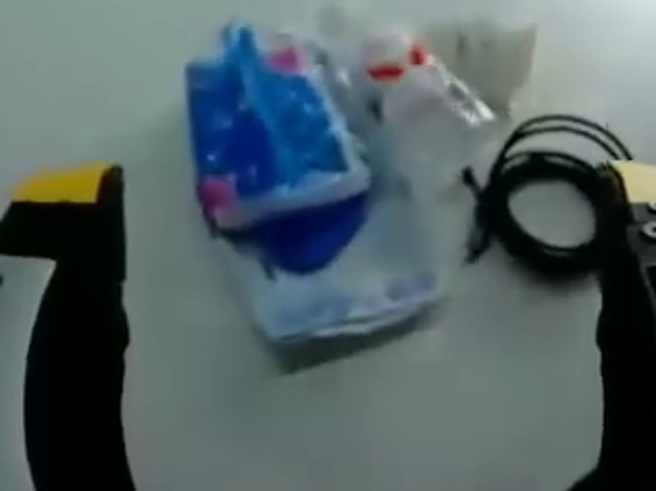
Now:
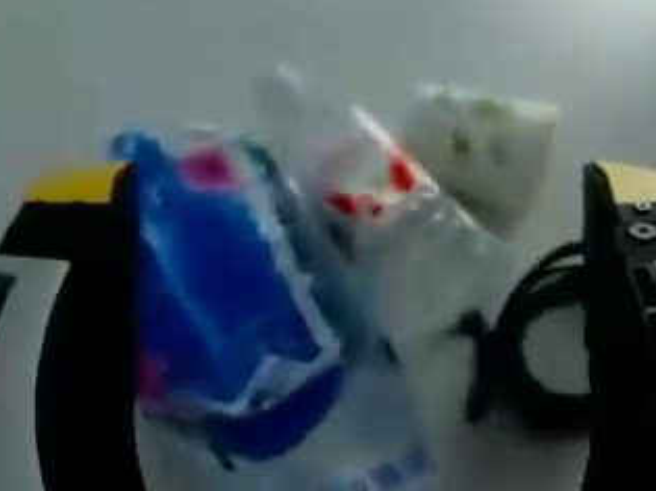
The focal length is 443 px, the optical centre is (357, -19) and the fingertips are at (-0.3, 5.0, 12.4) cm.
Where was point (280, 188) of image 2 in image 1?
[334, 79]
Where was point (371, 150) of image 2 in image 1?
[398, 44]
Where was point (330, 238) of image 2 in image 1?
[366, 108]
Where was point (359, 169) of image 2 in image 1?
[389, 54]
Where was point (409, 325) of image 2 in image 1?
[421, 173]
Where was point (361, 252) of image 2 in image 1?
[387, 115]
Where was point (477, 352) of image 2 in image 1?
[477, 206]
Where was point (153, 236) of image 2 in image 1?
[243, 91]
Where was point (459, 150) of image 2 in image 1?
[461, 47]
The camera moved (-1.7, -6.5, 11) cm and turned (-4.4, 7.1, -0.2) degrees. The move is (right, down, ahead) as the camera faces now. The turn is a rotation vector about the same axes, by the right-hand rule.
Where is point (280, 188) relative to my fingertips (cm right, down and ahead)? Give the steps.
Same point in image 1: (334, 79)
Lens distortion: too large to triangulate
Depth ≈ 21.4 cm
Right of the camera ≈ -4.1 cm
Down from the camera ≈ 10.9 cm
From the fingertips = (right, down, depth) - fingertips = (-4.1, 10.9, 21.4) - (-0.3, 5.0, 12.4) = (-3.8, 5.9, 9.0) cm
Would the fingertips close on that exact spot? no
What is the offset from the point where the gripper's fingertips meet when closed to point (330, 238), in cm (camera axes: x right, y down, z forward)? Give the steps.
Same point in image 1: (366, 108)
Lens distortion: too large to triangulate
Depth ≈ 19.8 cm
Right of the camera ≈ -1.4 cm
Down from the camera ≈ 13.1 cm
From the fingertips = (right, down, depth) - fingertips = (-1.4, 13.1, 19.8) - (-0.3, 5.0, 12.4) = (-1.1, 8.1, 7.4) cm
Would the fingertips close on that exact spot? no
